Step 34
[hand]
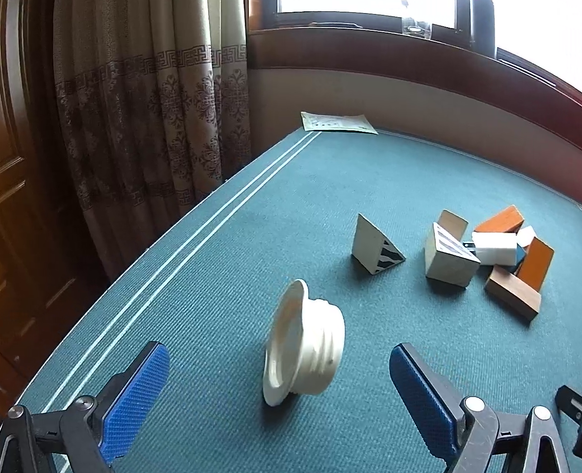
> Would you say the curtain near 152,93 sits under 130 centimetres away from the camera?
Yep.
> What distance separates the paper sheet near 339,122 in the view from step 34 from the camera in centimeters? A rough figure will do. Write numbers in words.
Fifty-four centimetres.
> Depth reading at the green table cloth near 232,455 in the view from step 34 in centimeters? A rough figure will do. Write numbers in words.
Eleven centimetres.
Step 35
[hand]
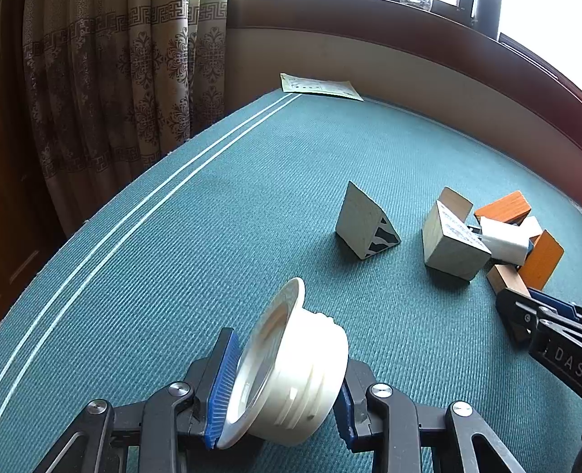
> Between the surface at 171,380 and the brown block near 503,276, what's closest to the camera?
The surface at 171,380.
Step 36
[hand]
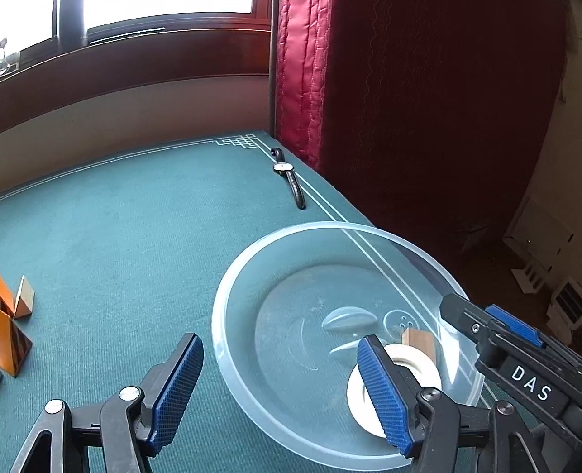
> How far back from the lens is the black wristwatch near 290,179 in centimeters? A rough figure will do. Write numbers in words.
Thirty-eight centimetres.
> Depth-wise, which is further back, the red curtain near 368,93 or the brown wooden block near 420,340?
The red curtain.
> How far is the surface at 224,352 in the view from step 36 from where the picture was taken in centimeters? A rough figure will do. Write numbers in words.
Sixteen centimetres.
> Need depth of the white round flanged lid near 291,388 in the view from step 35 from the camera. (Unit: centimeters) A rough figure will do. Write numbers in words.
Seven centimetres.
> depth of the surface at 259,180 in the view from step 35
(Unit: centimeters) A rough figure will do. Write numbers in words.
Twenty-two centimetres.
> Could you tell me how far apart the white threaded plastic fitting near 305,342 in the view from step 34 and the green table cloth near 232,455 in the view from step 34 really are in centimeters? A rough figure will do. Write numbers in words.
Seven centimetres.
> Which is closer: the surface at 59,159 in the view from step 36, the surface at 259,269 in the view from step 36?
The surface at 259,269 in the view from step 36.
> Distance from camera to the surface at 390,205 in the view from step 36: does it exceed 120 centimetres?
Nope.
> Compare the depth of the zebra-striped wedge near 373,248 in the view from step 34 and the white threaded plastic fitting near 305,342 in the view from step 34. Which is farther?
The zebra-striped wedge.
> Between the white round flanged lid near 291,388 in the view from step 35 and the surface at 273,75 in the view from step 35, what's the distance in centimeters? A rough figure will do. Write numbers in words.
Sixty-seven centimetres.
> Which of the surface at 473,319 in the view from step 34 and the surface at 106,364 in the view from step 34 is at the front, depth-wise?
The surface at 106,364 in the view from step 34.
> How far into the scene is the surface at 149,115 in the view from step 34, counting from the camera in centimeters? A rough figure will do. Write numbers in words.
Sixty-four centimetres.
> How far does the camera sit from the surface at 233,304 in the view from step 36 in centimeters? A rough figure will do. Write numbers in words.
Twenty centimetres.
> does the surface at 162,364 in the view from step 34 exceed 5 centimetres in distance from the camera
Yep.
